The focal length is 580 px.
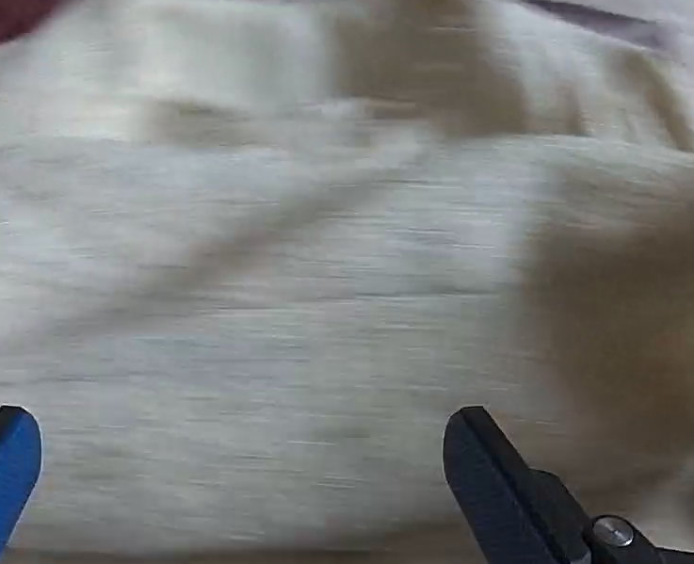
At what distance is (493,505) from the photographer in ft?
0.307

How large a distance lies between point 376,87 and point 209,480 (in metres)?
0.201

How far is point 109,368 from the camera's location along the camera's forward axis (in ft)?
0.567

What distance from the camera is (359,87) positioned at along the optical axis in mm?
277

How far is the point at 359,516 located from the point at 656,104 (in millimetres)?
261

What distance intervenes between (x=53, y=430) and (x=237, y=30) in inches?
8.53

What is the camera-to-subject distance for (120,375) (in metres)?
0.173

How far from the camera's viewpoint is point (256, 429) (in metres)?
0.176

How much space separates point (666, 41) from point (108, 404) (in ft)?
1.303

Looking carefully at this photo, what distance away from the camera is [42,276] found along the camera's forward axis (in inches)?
7.01

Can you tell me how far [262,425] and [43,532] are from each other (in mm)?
89

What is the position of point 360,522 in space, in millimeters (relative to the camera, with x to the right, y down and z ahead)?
(7, 82, 184)

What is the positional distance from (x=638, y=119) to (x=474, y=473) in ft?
0.816

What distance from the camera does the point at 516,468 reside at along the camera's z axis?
9.4 cm

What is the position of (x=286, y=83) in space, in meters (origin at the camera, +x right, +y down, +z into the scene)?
(-0.028, -0.101, 0.276)

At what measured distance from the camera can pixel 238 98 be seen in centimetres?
26.9

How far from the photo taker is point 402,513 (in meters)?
0.185

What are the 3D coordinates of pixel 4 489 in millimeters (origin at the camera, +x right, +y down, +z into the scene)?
(-58, 38, 82)
